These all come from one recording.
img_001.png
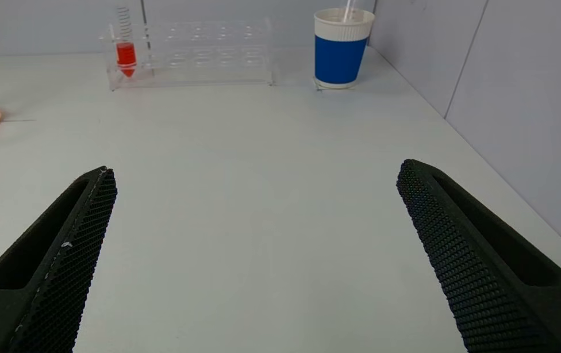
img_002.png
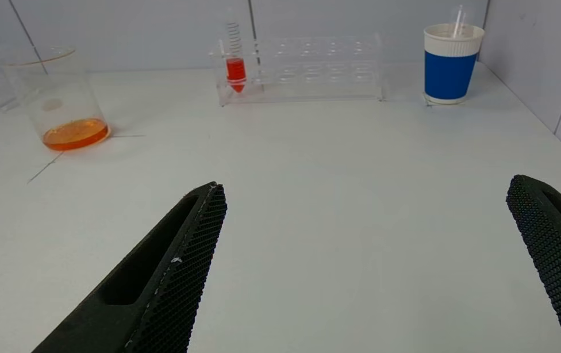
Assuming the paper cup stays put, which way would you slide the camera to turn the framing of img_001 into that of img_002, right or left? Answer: left
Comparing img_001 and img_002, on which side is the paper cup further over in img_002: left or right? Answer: right
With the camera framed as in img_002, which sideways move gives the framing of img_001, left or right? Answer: right
